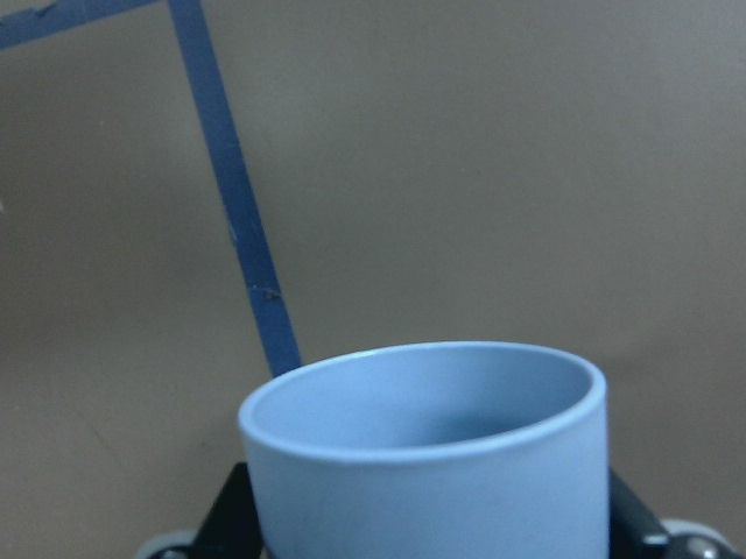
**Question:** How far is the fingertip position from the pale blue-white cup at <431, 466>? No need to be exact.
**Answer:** 0.07 m

